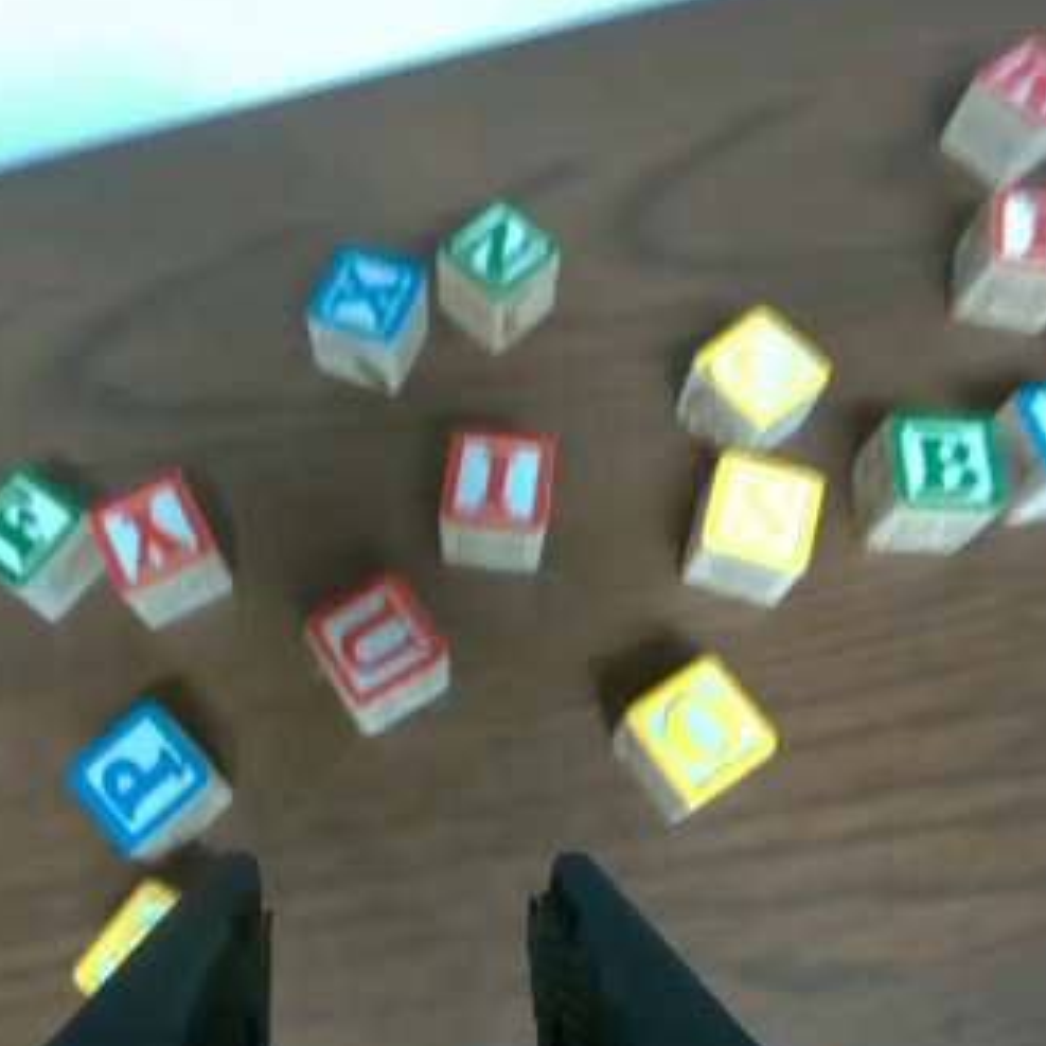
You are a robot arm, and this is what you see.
Prompt: How wide does the red-lettered cube near <170, 573> measure? No need to be exact. Reply in plain English.
Response: About 3 cm across.

Prompt: need width of the yellow block near <697, 726>
No need to be exact. Reply in plain English.
Response: It measures about 3 cm.

Prompt: Tell me if the red-lettered block near <373, 640> would slide into a 5.3 cm opening without touching the sides.
Response: Yes.

Prompt: How far is the yellow block near <697, 726> from where the picture was taken? No need to be exact. Reply in plain English.
Response: That's 27 cm.

Prompt: What's the camera depth reading for the red-lettered block near <373, 640>? No need to be exact. Reply in plain English.
Response: I'd say 28 cm.

Prompt: Could you estimate how far the red-lettered cube near <170, 573> is from the camera? No need to be exact. Reply in plain English.
Response: Approximately 30 cm.

Prompt: What is the true 3D distance from the red-lettered cube near <170, 573> to the red-lettered block near <373, 640>? No need to be exact. Reply in plain English.
Response: About 6 cm.

